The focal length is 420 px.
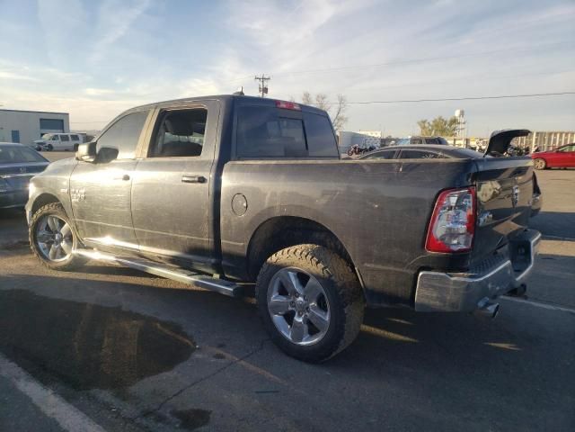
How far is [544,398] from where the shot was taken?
2701 mm

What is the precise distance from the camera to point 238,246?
11.3 feet

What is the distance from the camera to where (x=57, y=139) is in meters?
45.5

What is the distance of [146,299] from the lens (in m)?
4.36

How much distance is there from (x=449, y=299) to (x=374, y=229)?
0.60 metres

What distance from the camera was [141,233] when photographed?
13.7 feet

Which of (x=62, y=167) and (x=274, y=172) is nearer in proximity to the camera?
(x=274, y=172)

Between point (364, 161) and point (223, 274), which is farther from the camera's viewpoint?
point (223, 274)

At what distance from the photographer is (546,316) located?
4.00 meters

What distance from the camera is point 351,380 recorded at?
2.90 meters

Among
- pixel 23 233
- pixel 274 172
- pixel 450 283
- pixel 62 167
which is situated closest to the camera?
pixel 450 283

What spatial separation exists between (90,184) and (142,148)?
844mm

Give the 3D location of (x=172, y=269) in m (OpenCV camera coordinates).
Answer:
(-1.09, 0.50, 3.98)

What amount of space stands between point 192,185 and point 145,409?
1802mm

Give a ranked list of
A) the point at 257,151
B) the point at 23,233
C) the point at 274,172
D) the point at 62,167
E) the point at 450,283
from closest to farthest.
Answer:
1. the point at 450,283
2. the point at 274,172
3. the point at 257,151
4. the point at 62,167
5. the point at 23,233

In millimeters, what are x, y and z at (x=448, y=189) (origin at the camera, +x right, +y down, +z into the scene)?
(922, -151, 2410)

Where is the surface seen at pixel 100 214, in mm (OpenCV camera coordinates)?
(-2016, -15, 4539)

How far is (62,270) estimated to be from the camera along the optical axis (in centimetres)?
525

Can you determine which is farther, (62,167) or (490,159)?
(62,167)

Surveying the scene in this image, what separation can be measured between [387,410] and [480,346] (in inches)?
51.3

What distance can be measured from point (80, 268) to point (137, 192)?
6.30 ft

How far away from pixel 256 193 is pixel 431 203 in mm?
1341

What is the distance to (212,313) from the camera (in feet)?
13.3
